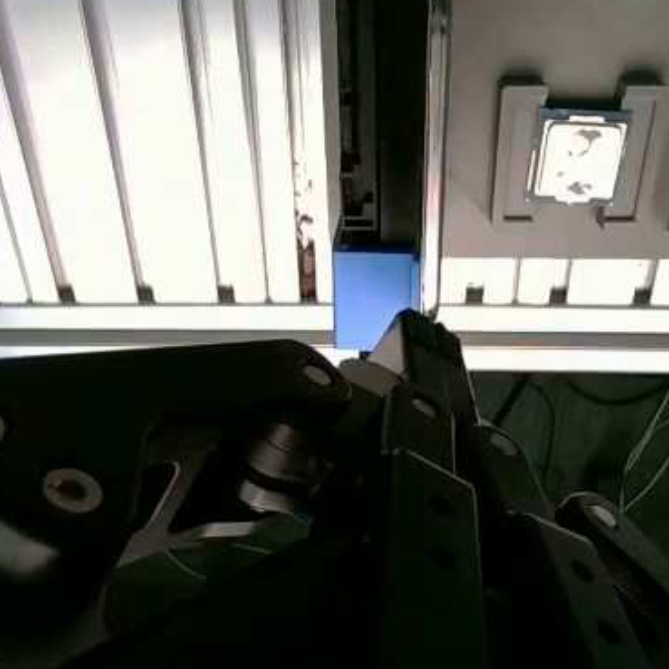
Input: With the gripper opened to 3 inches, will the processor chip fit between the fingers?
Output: yes
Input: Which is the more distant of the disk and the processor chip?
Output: the processor chip
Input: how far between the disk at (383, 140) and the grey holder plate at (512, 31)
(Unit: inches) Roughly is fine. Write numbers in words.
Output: six inches
